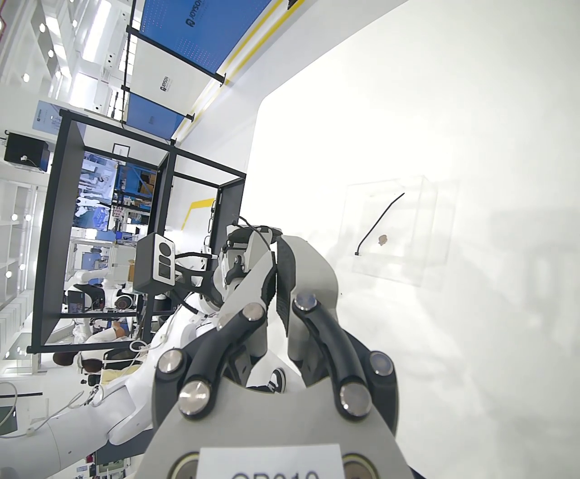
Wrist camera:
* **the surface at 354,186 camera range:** 0.331 metres
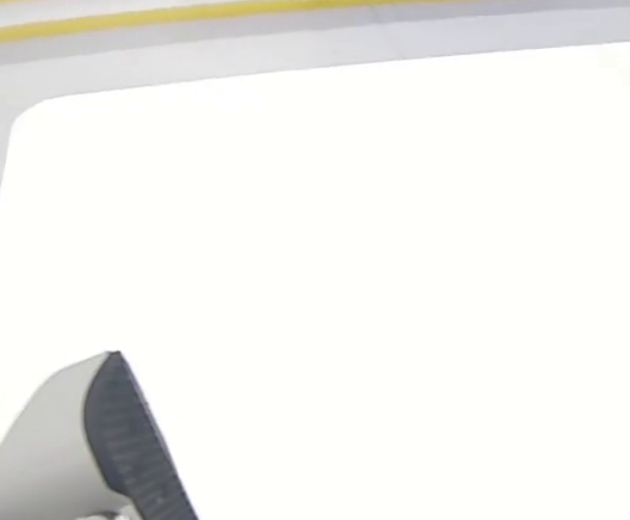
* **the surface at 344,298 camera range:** 0.282 metres
